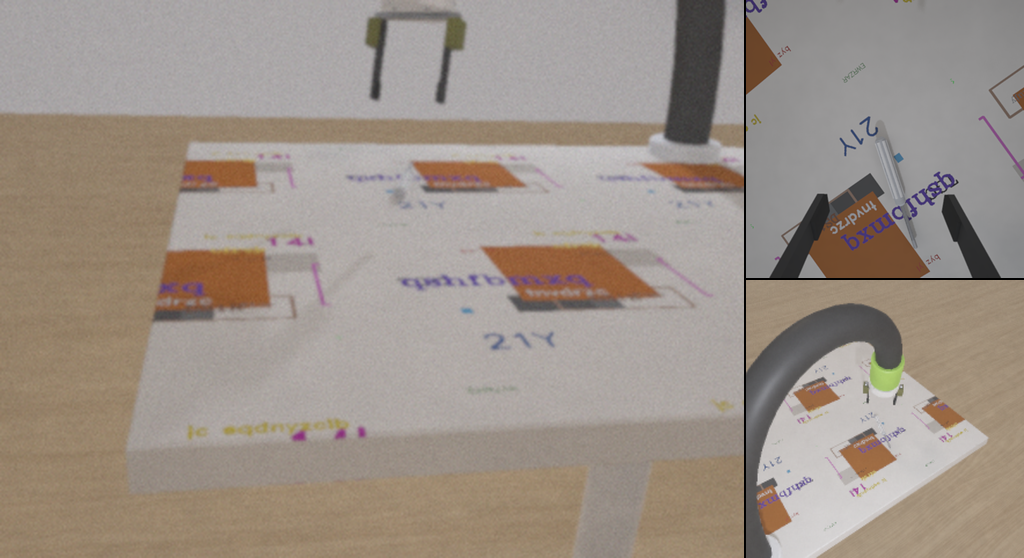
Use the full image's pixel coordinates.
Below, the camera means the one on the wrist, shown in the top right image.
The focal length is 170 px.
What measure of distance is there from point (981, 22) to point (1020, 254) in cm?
25.1

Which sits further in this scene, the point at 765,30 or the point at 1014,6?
the point at 765,30

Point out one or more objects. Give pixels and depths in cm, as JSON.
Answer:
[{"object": "screwdriver", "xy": [893, 180], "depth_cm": 17.6}]

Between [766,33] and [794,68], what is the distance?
53 mm

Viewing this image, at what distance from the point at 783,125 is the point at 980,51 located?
233mm

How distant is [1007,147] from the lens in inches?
6.95

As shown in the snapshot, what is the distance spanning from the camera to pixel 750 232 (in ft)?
0.677

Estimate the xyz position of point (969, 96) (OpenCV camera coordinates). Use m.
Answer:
(0.090, -0.046, 0.177)

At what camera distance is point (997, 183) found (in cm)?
17.9

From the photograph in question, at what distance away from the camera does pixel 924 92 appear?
0.180 m

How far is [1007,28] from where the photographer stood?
17.0 cm

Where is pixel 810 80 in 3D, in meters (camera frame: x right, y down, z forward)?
(-0.084, -0.067, 0.189)

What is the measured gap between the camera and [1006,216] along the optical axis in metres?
0.180

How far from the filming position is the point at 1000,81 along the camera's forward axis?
0.569 ft

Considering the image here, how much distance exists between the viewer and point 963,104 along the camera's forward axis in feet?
0.583

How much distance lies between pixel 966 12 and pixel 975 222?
8.79 inches
